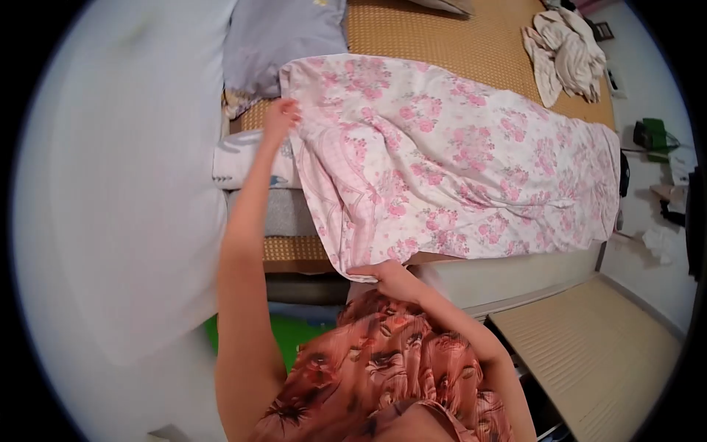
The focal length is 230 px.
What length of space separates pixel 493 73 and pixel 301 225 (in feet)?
2.724

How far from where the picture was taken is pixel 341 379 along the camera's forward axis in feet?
0.674

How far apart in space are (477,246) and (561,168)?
17.92 inches

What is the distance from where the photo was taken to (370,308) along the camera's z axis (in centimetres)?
45.3

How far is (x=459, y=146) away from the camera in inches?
23.30

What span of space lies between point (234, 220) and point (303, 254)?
422 mm

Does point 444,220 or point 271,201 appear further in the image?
point 444,220

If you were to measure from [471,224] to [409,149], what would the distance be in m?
0.319

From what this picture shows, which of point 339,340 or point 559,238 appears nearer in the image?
point 339,340

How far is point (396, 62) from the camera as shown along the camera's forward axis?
0.521 meters

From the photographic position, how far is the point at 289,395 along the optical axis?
0.532 ft

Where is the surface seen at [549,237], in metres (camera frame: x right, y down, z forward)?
(0.776, 0.056, 0.686)

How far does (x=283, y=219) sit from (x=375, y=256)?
0.263 meters

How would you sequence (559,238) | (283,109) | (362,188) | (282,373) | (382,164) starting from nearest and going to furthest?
(282,373) → (283,109) → (362,188) → (382,164) → (559,238)

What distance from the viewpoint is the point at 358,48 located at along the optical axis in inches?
21.79

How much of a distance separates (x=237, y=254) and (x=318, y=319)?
0.477 metres

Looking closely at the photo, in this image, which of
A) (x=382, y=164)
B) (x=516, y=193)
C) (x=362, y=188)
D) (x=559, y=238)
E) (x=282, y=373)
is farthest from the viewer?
(x=559, y=238)

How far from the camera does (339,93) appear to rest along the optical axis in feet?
1.875

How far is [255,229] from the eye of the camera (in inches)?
12.44

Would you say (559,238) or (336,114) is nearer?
(336,114)

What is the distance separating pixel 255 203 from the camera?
12.96 inches

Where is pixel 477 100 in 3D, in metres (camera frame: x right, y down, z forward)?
(0.345, -0.360, 0.527)

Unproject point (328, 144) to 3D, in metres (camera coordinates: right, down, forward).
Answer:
(-0.072, -0.178, 0.488)
